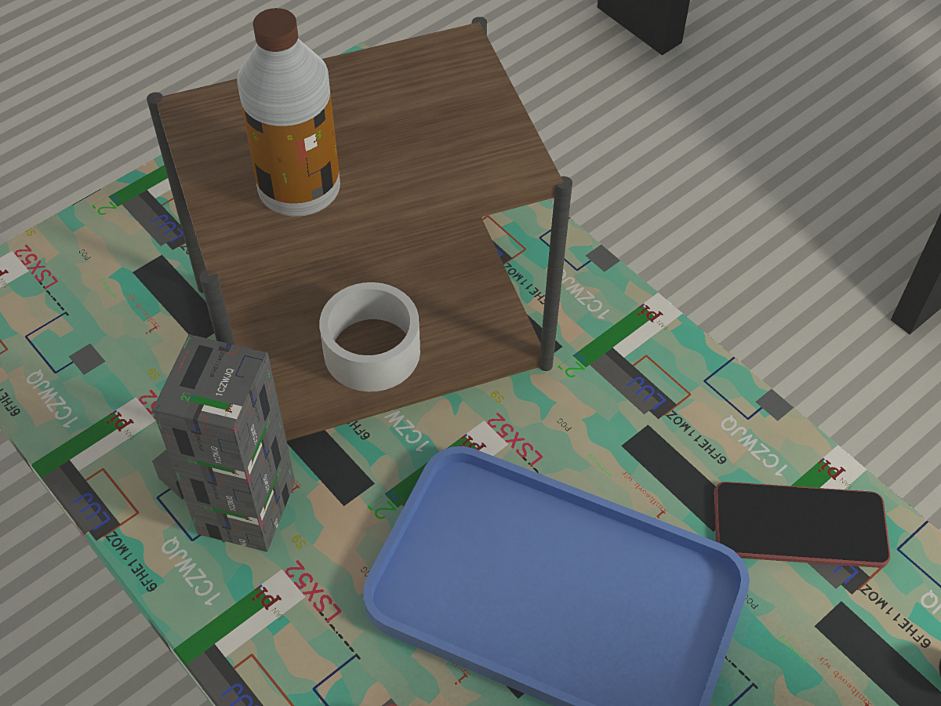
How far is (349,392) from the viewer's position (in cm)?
121.2

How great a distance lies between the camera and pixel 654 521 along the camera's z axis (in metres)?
1.133

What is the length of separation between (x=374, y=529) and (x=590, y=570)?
0.634 ft

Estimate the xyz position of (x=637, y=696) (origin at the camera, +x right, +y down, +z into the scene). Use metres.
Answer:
(0.137, 0.281, 1.061)

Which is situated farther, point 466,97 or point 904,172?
point 904,172

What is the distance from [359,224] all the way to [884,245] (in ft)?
4.973

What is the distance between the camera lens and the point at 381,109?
108.0 centimetres

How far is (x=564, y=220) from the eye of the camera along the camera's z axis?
1063mm

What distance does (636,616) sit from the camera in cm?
110.0

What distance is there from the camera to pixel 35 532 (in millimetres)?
1951

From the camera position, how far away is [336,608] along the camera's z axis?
1106mm

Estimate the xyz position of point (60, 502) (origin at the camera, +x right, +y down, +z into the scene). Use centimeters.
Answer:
(-36.8, 13.4, 116.3)

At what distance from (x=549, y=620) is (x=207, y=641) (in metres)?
0.289

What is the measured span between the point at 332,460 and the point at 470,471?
12.8 cm

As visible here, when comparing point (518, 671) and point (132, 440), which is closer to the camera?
point (518, 671)

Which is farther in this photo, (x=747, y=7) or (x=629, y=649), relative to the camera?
(x=747, y=7)

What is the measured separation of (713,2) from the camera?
264.3cm
